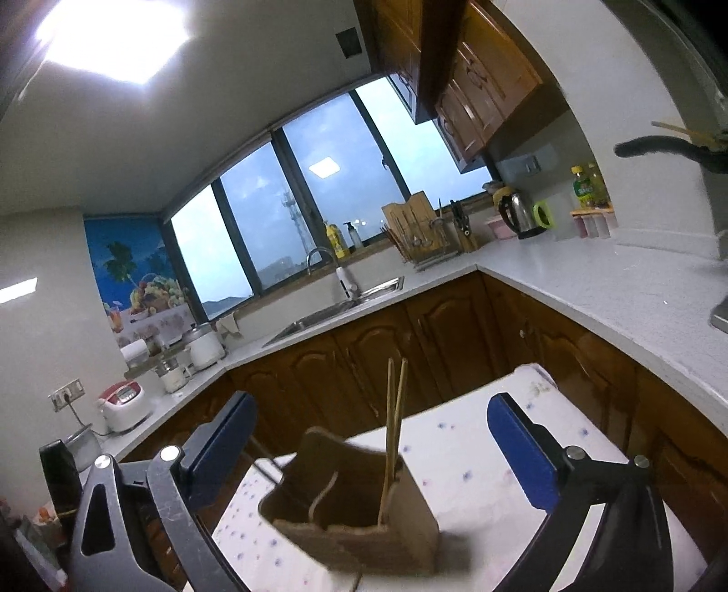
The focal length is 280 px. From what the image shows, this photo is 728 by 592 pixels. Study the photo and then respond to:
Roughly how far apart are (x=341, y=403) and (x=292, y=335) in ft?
1.26

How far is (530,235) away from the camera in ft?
3.33

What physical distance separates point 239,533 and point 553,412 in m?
0.51

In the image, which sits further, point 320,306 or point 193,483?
point 320,306

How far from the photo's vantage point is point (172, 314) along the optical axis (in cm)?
174.2

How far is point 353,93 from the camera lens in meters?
1.46

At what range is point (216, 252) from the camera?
6.041 ft

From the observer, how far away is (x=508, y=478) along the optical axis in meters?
0.25

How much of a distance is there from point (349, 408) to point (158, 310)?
5.123 ft

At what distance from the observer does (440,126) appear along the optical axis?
4.308 feet

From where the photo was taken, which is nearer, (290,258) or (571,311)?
(571,311)

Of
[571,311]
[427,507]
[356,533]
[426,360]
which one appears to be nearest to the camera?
[356,533]

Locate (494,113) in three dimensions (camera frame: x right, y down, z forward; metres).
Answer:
(0.426, -0.670, 0.699)

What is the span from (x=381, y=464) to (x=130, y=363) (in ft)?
5.64

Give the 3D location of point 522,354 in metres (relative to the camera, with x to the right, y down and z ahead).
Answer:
(0.491, 0.137, 0.788)

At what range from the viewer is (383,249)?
1559 millimetres

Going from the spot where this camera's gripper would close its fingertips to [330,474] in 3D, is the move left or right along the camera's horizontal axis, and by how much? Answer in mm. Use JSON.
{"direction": "left", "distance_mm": 37}

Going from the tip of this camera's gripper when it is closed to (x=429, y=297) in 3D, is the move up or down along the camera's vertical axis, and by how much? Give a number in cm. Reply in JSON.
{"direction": "up", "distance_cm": 9.4}

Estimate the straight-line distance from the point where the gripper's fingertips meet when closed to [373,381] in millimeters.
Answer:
1090

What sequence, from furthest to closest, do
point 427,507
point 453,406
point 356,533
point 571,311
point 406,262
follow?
point 406,262, point 453,406, point 571,311, point 427,507, point 356,533

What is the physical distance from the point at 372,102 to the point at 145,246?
6.482 ft

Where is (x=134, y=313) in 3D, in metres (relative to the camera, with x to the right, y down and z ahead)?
(-1.588, 0.015, 1.404)

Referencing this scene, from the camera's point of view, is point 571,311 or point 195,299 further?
point 195,299

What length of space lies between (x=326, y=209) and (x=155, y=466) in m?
1.77

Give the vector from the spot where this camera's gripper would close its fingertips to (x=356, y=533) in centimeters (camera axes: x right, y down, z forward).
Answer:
(-1.0, 13.6, 3.8)

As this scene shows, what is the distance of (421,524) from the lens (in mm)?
192

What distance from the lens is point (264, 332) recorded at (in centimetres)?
179.4
